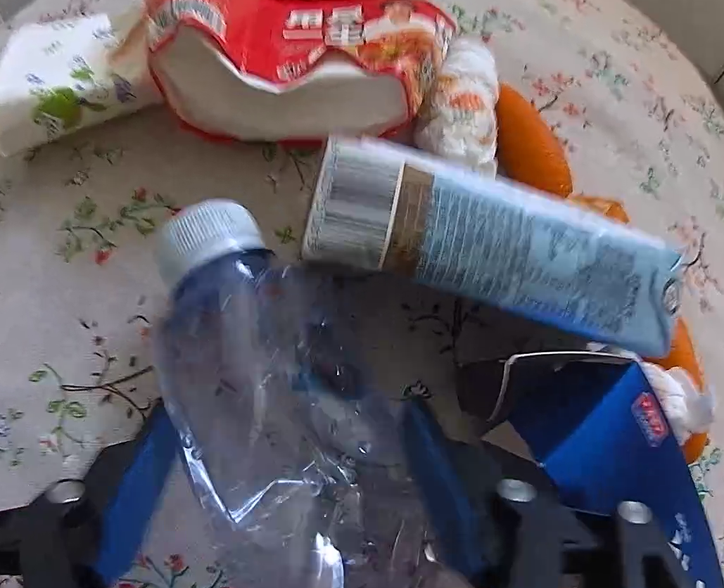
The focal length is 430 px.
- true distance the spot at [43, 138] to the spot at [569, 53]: 27.9 centimeters.
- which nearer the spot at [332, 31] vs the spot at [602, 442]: The spot at [602, 442].
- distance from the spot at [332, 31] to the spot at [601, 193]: 14.3 centimeters.
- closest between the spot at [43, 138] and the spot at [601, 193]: The spot at [43, 138].
